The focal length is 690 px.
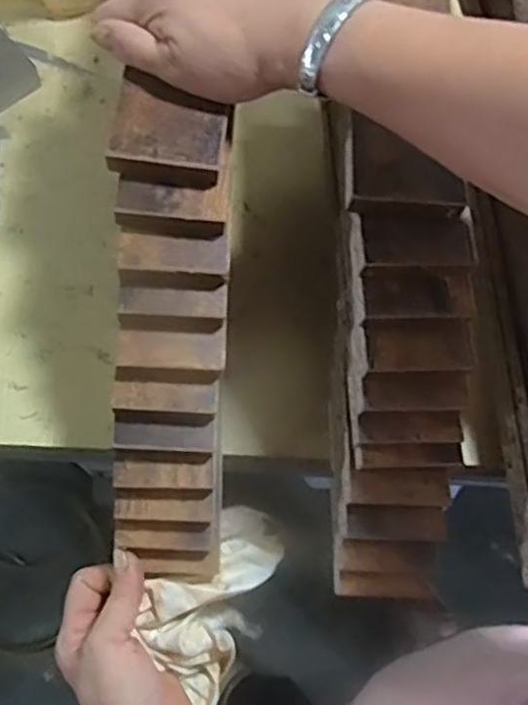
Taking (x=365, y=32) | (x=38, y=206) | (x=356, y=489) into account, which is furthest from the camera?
(x=38, y=206)

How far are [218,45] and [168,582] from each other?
0.32 m

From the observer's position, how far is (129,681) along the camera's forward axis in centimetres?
39.1

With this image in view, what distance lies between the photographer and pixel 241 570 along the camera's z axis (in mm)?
462

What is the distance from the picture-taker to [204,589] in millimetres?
445

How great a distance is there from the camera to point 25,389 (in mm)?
478

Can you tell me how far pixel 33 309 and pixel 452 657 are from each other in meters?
0.36

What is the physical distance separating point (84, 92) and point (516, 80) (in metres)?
0.40

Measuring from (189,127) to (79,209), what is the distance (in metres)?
0.19

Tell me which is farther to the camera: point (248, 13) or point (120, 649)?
point (120, 649)

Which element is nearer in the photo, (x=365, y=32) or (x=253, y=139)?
(x=365, y=32)

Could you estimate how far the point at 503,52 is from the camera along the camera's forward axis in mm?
282

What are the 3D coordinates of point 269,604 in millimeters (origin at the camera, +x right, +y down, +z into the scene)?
(5, 446, 1251)

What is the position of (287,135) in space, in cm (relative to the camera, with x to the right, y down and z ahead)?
(1.8, -17.9, 56.3)

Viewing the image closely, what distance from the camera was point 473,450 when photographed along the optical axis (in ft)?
1.66

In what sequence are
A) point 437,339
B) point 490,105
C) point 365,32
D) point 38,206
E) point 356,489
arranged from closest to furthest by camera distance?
1. point 490,105
2. point 365,32
3. point 437,339
4. point 356,489
5. point 38,206

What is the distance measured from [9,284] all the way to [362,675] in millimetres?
1011

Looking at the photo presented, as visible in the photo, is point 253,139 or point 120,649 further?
point 253,139

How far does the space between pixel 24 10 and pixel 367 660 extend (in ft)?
3.69

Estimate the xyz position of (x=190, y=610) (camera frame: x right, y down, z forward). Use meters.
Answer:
(-0.048, 0.165, 0.444)

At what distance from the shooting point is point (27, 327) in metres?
0.49

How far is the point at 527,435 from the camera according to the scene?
0.45 metres

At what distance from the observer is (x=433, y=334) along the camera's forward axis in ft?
1.26
